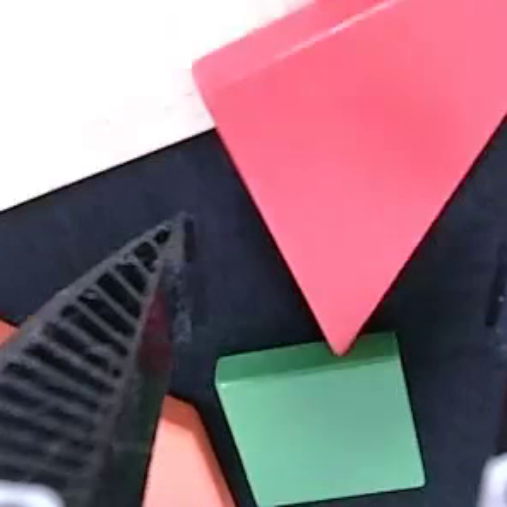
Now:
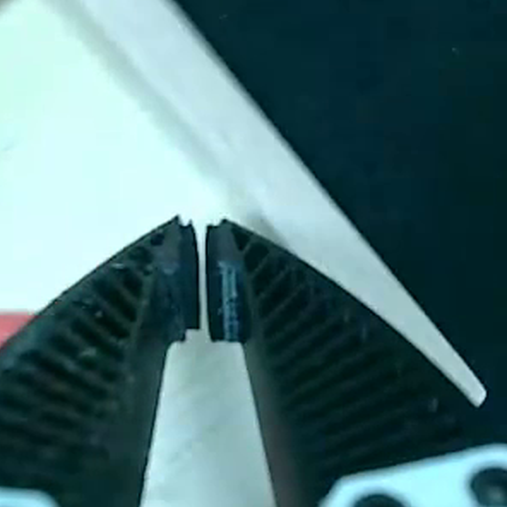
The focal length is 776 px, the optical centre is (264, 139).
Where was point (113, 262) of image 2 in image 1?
on the gripper
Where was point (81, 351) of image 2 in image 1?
on the gripper
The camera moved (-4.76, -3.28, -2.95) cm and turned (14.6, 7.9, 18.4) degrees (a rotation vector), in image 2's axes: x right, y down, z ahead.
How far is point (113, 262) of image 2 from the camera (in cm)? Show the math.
Same point in image 1: it moves with the camera, so can't triangulate
Estimated depth ≈ 11.5 cm
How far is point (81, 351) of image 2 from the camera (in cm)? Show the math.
Same point in image 1: it moves with the camera, so can't triangulate
Estimated depth ≈ 9.7 cm
